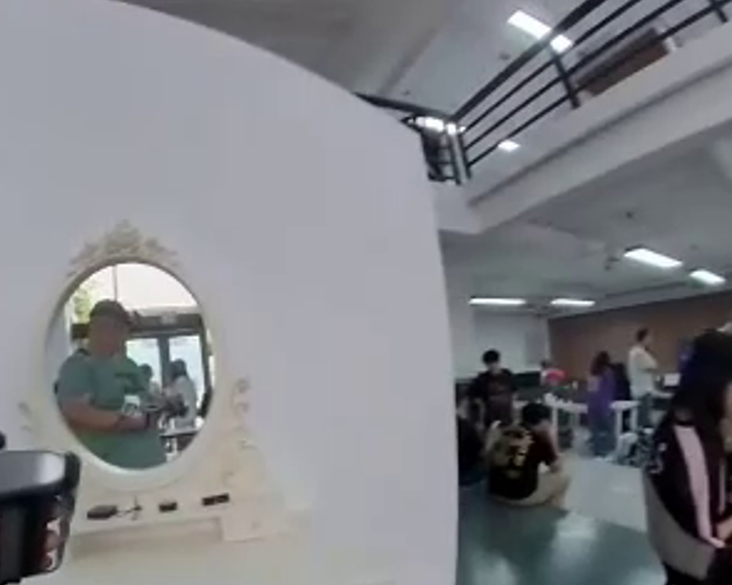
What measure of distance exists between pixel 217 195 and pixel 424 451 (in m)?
1.083

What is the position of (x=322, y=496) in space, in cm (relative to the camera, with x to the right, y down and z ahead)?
(-10.8, 60.6, 102.2)

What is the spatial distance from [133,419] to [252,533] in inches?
18.80

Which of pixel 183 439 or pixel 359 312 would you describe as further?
pixel 359 312

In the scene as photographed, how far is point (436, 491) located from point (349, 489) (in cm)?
37.5

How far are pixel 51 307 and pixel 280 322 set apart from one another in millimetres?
649

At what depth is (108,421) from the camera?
2.558 feet

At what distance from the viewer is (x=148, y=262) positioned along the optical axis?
95.2 cm

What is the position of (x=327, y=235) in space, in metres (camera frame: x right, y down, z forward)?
(-0.121, -0.188, 1.278)

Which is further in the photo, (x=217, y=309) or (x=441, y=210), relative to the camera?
(x=441, y=210)

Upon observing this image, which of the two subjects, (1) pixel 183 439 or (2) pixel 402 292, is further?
(2) pixel 402 292

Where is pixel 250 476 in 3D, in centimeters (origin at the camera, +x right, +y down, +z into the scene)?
(-30.8, 50.5, 92.5)

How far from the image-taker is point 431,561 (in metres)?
1.181

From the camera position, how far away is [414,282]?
1423 mm

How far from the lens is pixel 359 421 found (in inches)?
45.66

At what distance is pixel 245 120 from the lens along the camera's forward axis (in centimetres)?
125.6

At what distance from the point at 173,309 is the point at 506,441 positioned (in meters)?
3.207

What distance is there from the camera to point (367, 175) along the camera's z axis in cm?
144.7

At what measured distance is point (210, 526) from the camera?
2.681 feet

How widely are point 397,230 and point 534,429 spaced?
2.706m

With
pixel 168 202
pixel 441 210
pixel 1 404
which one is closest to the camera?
pixel 1 404

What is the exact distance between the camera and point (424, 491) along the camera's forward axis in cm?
123.3

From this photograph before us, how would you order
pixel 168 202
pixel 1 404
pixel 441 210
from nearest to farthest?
pixel 1 404 < pixel 168 202 < pixel 441 210
